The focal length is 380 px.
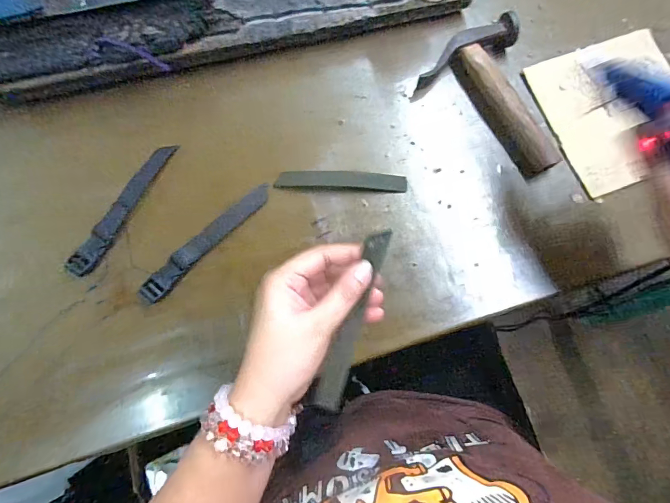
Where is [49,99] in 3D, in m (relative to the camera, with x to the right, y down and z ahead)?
(-0.271, -0.145, 0.361)

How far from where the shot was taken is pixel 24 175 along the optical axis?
365mm

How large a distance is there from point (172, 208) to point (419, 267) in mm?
243

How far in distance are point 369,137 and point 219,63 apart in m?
0.17

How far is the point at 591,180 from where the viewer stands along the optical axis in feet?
1.28

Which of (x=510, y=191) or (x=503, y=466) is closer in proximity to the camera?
(x=503, y=466)

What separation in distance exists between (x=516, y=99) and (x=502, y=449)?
12.58 inches

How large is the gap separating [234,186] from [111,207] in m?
0.12

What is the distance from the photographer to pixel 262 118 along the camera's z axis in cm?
39.2

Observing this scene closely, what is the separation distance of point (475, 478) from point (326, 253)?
169mm

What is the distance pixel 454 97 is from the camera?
1.314 feet

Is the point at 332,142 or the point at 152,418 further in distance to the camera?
the point at 332,142

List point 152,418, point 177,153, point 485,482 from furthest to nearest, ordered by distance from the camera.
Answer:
point 177,153 → point 152,418 → point 485,482

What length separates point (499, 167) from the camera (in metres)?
0.39

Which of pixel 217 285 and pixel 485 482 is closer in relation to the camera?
pixel 485 482

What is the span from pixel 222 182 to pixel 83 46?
0.584ft

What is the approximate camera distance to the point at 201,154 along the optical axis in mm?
377

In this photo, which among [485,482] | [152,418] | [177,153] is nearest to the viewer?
[485,482]

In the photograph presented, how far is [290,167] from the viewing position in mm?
385

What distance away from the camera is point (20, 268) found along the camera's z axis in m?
0.35

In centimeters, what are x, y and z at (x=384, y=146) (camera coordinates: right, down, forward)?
(5.1, -10.9, 39.1)

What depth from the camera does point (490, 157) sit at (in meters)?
0.39

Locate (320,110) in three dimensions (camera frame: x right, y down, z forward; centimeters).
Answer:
(-1.6, -14.7, 39.5)
